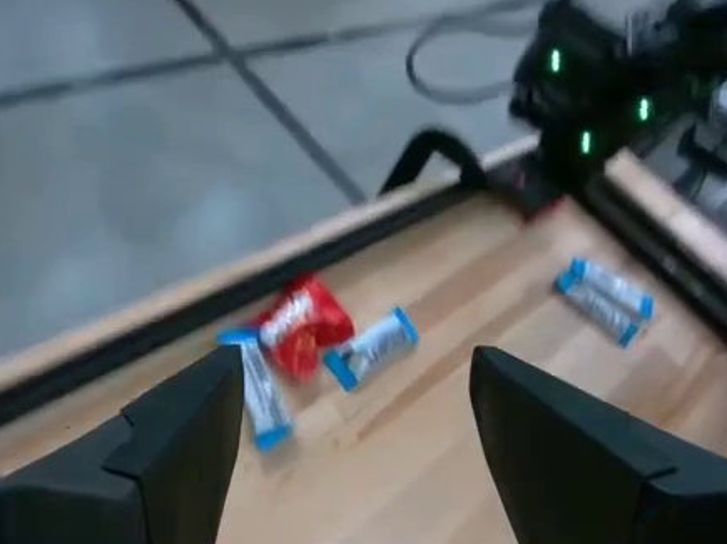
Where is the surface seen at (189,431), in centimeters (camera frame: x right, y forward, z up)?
(-2.3, 6.9, -2.1)

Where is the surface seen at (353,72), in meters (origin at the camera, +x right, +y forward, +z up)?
(-0.049, 2.385, 0.875)

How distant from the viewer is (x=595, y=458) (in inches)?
2.74

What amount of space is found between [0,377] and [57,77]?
1764 mm

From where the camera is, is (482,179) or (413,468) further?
(482,179)

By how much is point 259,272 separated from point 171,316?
8.5 centimetres

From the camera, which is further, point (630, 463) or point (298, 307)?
point (298, 307)

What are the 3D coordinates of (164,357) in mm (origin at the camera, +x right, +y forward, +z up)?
(-151, 397, -65)

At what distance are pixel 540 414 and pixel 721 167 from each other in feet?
9.201

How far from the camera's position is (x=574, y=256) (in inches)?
25.44

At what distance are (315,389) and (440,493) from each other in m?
0.123

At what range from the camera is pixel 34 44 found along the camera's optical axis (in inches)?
70.45

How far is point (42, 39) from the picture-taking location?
5.976 feet

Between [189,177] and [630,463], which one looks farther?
[189,177]

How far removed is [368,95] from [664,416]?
199.7cm

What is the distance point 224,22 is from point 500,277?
2141mm

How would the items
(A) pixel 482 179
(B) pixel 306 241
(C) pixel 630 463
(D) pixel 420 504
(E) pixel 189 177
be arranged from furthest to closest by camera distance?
(E) pixel 189 177
(A) pixel 482 179
(B) pixel 306 241
(D) pixel 420 504
(C) pixel 630 463

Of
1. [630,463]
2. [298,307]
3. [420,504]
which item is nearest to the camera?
[630,463]

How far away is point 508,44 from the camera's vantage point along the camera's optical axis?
10.116 ft

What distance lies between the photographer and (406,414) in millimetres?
445

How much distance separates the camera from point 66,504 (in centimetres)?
4.1

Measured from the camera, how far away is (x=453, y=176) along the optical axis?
630 millimetres

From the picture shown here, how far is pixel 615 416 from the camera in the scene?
7.8 centimetres
